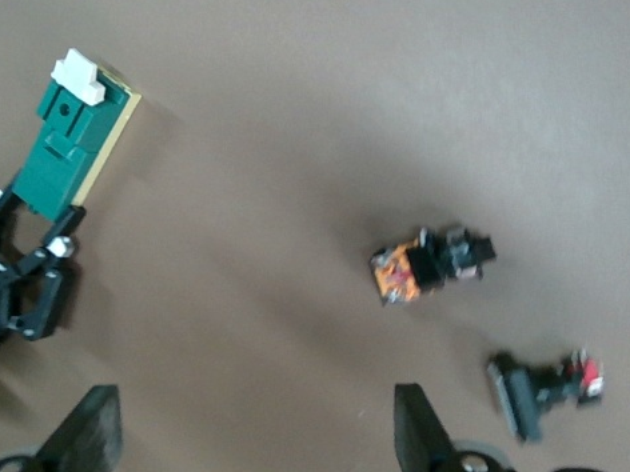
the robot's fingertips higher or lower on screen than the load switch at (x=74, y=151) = Lower.
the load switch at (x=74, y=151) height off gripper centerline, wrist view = Up 3.3 in.
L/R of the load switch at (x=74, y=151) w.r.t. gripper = Left.
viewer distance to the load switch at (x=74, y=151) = 15.1 in.
